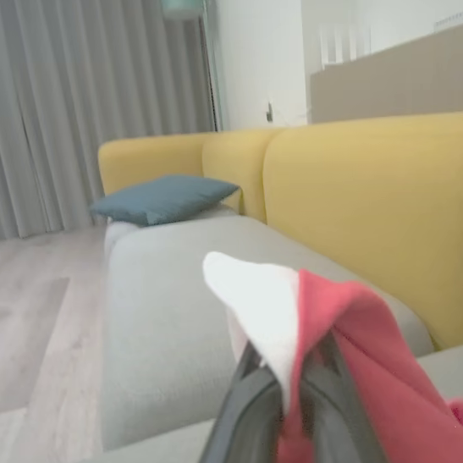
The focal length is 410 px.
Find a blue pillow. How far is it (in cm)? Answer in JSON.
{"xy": [164, 196], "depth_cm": 166.9}
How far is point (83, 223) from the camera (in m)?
3.458
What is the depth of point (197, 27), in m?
3.355
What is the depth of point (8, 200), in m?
3.220
